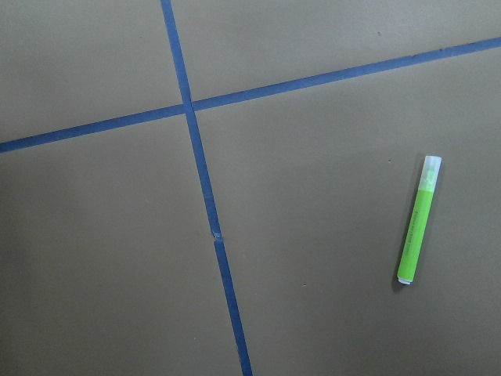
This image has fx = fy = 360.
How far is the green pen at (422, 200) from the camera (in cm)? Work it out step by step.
Actual size ≈ 13.4 cm
Endpoints: (403, 283), (433, 156)
Size in pixels = √((433 - 403)² + (283 - 156)²) = 130 px
Distance = focal length × actual size / size in pixels = 360 × 13.4 / 130 = 37.1 cm
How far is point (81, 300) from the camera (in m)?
0.372
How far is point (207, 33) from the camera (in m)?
0.369
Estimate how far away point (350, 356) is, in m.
0.380
